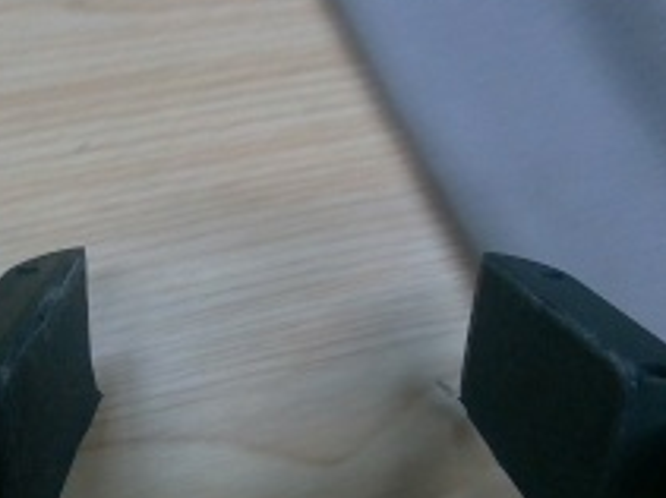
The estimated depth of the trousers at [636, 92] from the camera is 6.1in.
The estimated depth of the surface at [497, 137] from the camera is 5.6in.
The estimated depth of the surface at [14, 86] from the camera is 5.3in.
